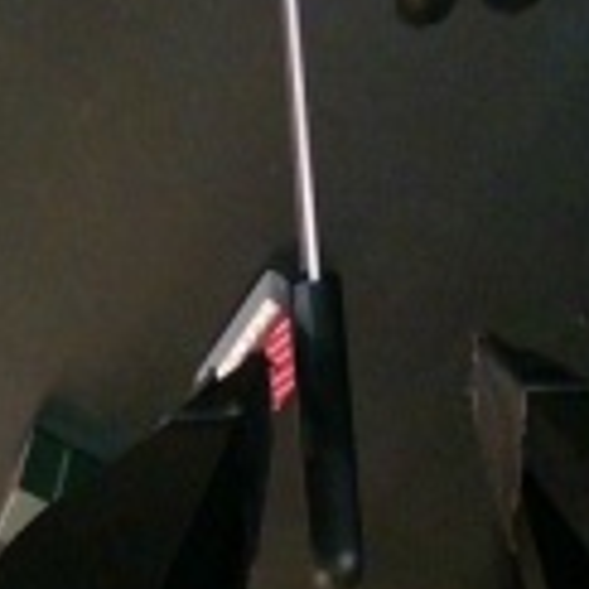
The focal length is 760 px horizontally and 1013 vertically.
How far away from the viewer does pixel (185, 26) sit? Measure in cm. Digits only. 33.5
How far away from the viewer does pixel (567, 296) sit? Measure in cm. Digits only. 40.3
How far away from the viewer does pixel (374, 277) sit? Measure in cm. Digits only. 39.6
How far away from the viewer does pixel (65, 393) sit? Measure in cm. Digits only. 43.1
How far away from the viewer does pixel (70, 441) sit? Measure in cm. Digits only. 44.7
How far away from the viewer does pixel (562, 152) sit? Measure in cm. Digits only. 36.3
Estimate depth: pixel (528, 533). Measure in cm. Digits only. 12.0
